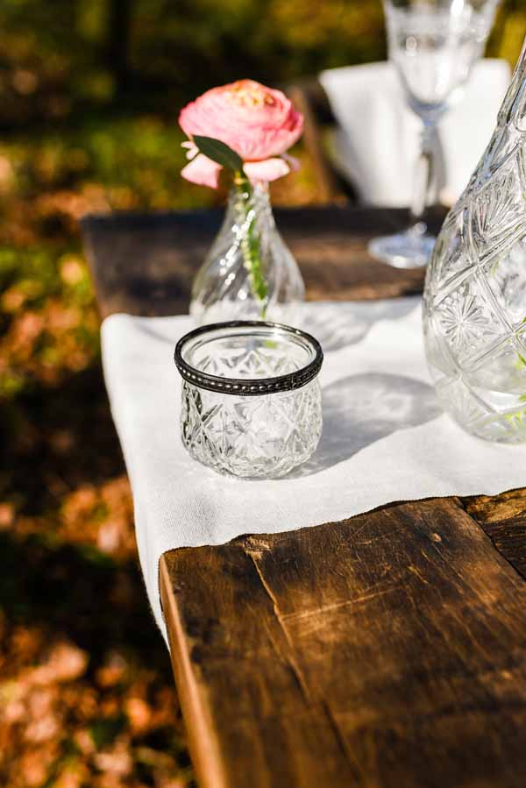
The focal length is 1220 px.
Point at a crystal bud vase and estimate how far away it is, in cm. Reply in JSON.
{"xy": [248, 266], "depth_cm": 78.1}
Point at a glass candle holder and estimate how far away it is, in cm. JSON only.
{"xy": [251, 396], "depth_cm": 63.0}
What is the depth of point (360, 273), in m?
0.934
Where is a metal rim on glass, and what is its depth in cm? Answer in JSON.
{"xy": [249, 383], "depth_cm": 62.3}
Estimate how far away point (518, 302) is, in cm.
67.9
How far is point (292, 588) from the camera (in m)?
0.591
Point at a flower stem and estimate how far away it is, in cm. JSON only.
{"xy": [252, 243], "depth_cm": 78.1}
